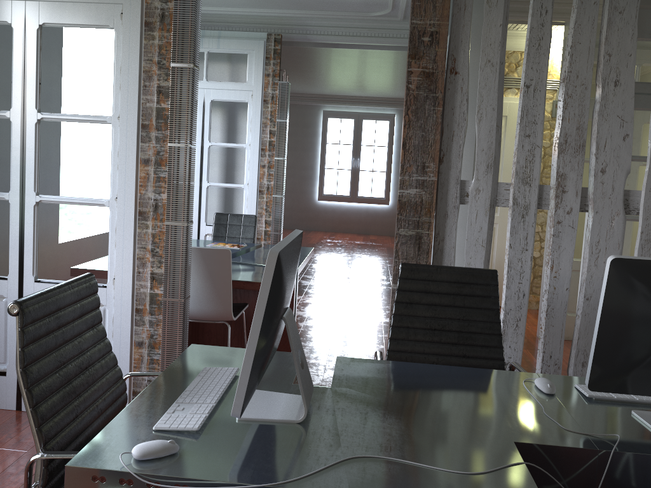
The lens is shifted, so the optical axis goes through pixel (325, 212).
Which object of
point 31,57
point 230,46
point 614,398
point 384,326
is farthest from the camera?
point 230,46

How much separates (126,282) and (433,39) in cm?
197

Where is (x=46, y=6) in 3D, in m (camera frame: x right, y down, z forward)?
(-1.43, -1.06, 2.88)

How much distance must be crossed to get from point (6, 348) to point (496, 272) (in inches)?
102

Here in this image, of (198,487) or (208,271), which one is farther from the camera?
(208,271)

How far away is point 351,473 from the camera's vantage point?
1.26m

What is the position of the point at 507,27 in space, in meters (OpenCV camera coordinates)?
(0.85, -0.87, 2.65)

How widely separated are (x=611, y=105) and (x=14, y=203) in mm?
3032

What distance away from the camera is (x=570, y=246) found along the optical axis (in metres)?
2.69

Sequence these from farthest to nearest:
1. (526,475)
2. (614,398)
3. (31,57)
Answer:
(31,57)
(614,398)
(526,475)

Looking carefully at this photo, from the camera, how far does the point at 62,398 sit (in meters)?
1.57

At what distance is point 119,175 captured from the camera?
291 cm

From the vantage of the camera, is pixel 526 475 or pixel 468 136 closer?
pixel 526 475

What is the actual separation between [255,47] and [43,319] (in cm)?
479

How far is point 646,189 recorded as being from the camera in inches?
104

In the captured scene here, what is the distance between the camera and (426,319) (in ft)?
7.86

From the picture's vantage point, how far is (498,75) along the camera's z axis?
2.66m

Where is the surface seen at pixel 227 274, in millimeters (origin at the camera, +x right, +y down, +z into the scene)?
(-573, 360, 3285)

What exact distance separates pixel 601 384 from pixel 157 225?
6.99ft

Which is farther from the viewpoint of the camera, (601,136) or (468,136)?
(468,136)

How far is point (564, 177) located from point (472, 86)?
2.19 ft

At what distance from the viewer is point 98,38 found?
9.48 feet

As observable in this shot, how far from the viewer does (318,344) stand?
14.9 feet
